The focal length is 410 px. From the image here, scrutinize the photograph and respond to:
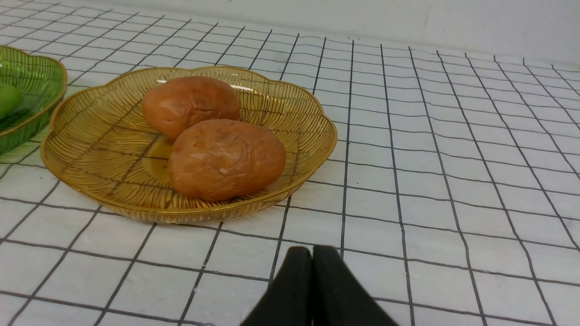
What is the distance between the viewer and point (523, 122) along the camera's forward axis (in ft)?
1.707

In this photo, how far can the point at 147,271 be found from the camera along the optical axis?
11.36 inches

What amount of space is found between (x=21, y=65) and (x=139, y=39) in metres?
0.207

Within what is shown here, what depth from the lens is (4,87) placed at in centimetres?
41.3

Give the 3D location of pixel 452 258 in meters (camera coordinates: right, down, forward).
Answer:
(0.120, 0.069, 0.322)

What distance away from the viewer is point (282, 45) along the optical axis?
0.683 m

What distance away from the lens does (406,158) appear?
0.432m

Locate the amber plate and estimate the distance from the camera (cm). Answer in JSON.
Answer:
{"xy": [91, 149], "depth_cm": 38.7}

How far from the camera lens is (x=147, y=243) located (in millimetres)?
309

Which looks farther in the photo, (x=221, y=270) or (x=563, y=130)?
(x=563, y=130)

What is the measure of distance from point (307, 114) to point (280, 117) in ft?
0.123

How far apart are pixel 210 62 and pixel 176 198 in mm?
310

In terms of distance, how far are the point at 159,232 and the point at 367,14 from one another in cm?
56.3

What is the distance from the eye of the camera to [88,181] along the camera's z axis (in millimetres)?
346

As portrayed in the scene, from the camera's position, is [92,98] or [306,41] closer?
[92,98]

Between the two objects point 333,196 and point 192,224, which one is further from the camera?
point 333,196

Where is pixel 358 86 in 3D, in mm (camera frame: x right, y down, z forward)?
(83, -116, 571)

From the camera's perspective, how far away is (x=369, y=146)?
1.460 ft
